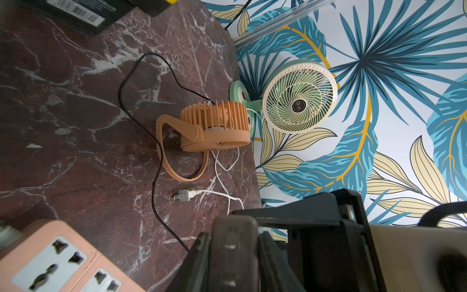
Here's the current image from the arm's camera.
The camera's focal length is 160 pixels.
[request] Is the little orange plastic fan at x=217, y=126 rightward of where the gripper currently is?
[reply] No.
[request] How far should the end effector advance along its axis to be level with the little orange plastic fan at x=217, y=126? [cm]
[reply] Estimated 17.7 centimetres.
